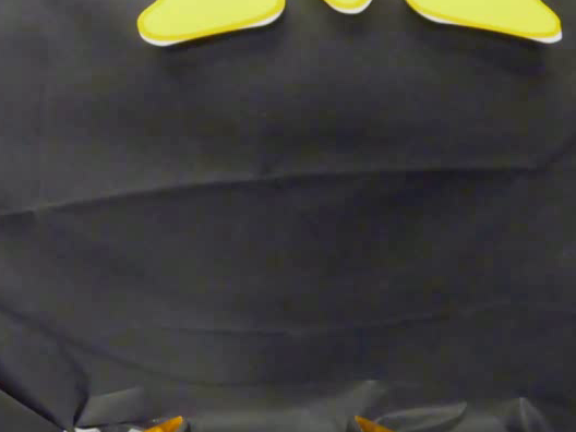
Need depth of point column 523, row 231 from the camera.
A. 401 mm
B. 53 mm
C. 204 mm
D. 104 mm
A
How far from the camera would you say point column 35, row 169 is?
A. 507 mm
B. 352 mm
B
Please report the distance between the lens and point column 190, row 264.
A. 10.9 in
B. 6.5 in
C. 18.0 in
C
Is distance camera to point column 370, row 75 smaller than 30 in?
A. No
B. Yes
B
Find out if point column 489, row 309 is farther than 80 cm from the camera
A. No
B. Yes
A
